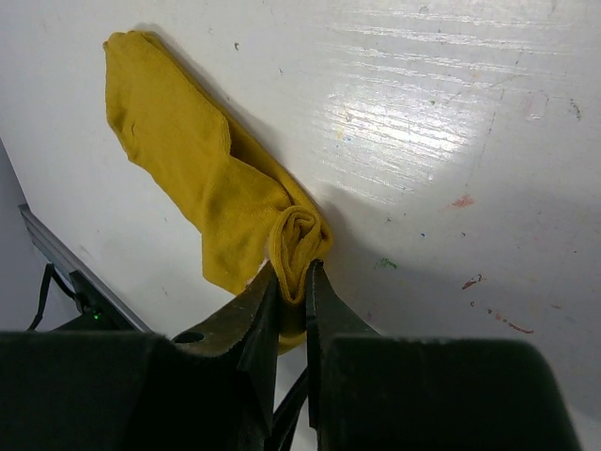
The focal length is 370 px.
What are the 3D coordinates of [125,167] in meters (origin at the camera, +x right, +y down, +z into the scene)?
(-0.131, -0.040, 0.263)

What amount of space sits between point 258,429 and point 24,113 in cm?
43.6

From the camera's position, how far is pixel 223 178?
0.16m

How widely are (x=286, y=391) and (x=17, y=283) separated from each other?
2.081 ft

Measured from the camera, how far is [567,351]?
10.6 cm

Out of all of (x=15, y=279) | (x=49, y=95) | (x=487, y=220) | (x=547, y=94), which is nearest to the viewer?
(x=547, y=94)

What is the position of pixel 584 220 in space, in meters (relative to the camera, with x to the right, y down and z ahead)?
(0.069, -0.001, 0.091)

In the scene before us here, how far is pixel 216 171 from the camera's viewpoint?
161 millimetres

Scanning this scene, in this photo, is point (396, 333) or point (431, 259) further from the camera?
point (396, 333)

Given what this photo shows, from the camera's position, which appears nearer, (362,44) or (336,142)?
(362,44)

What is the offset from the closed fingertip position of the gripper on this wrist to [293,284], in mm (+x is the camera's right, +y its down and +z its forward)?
(0, 4, -13)

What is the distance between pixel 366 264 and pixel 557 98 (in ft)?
0.27

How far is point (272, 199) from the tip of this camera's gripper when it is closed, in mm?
31

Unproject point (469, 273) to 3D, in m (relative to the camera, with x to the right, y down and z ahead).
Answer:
(0.052, 0.016, 0.118)

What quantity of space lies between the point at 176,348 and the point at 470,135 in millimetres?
93

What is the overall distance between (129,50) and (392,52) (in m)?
0.14

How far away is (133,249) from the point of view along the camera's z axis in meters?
0.32

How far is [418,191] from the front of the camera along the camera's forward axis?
118mm

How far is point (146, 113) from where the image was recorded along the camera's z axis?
199mm

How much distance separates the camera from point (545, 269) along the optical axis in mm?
102

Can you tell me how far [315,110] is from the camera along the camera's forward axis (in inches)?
5.21

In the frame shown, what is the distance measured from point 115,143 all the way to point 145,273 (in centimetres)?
12.2

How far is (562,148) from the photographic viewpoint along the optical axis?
8.8cm

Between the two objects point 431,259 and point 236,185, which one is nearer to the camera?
point 431,259

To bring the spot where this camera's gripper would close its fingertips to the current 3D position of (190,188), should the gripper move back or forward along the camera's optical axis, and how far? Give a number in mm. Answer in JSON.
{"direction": "forward", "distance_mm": 46}

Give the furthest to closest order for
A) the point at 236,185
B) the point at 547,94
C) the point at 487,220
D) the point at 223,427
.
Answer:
the point at 236,185
the point at 487,220
the point at 547,94
the point at 223,427

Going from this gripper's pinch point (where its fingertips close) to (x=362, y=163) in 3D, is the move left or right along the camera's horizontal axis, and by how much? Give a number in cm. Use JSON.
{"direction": "right", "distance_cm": 2.4}
